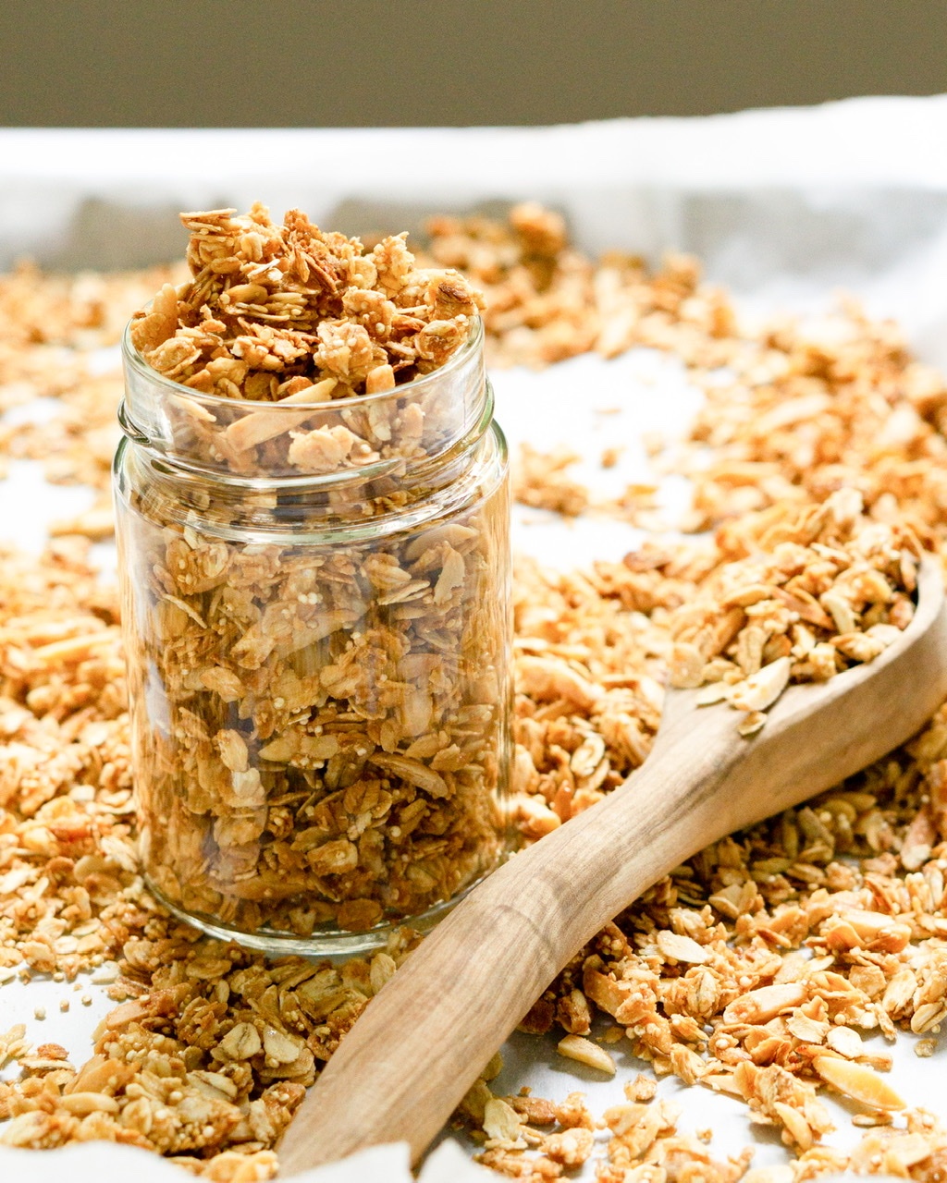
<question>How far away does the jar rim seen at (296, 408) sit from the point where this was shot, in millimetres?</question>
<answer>415 mm.</answer>
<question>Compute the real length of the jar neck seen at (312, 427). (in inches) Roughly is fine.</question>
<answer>3 in.</answer>
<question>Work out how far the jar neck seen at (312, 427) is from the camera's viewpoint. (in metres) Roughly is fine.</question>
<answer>0.42 m.</answer>
